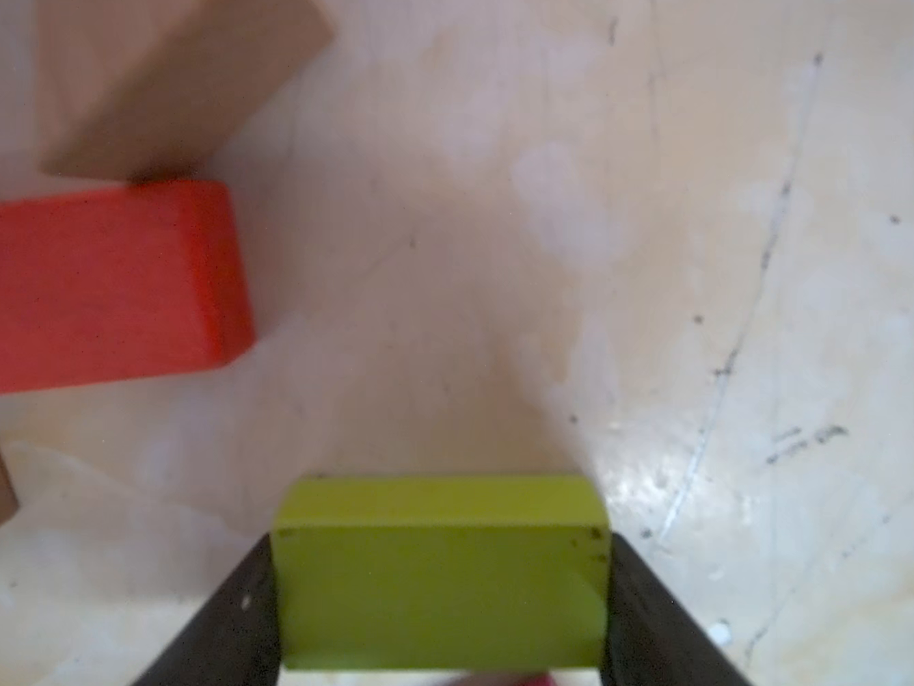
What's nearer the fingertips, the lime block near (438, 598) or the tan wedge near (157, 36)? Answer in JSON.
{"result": "lime block"}
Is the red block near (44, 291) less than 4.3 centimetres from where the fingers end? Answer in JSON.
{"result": false}
